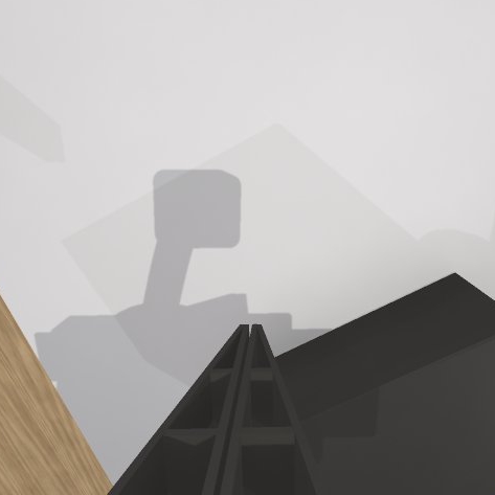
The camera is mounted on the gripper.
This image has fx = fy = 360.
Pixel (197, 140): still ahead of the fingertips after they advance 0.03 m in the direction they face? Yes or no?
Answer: yes
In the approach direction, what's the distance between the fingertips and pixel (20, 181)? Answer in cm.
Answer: 5.0
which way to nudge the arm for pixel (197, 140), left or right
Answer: left
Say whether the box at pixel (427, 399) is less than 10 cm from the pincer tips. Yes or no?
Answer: yes
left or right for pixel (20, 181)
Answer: left
